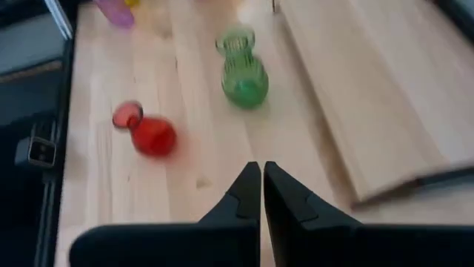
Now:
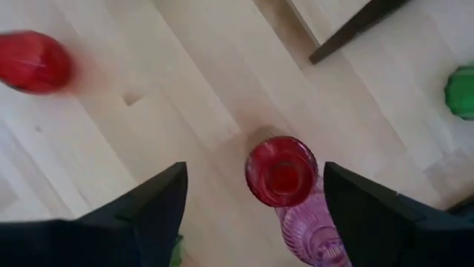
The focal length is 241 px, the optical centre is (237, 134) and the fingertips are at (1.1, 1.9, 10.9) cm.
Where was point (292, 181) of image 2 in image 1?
out of view
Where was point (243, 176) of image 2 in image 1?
out of view
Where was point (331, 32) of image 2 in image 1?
[370, 189]
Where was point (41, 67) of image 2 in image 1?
[159, 141]
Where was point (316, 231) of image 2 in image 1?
out of view
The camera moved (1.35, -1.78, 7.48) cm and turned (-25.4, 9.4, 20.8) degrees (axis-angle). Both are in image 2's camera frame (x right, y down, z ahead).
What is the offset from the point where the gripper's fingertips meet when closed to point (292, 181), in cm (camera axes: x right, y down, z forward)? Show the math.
In image 1: out of view, so can't triangulate
Depth ≈ 14.6 cm
Right of the camera = (x - centre x) × depth / focal length = (292 - 237) × 14.6 / 241 = 3.3 cm
Down from the camera = (y - centre y) × depth / focal length = (181 - 134) × 14.6 / 241 = 2.8 cm
From the fingertips = (right, down, depth) - fingertips = (3.3, 2.8, 14.6) - (1.1, 1.9, 10.9) = (2.2, 0.9, 3.7) cm
Would the fingertips close on that exact spot? no
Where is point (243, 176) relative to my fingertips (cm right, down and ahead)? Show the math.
In image 1: out of view, so can't triangulate
Depth ≈ 28.3 cm
Right of the camera = (x - centre x) × depth / focal length = (243 - 237) × 28.3 / 241 = 0.7 cm
Down from the camera = (y - centre y) × depth / focal length = (176 - 134) × 28.3 / 241 = 4.9 cm
From the fingertips = (right, down, depth) - fingertips = (0.7, 4.9, 28.3) - (1.1, 1.9, 10.9) = (-0.4, 3.0, 17.4) cm
Would the fingertips close on that exact spot? no
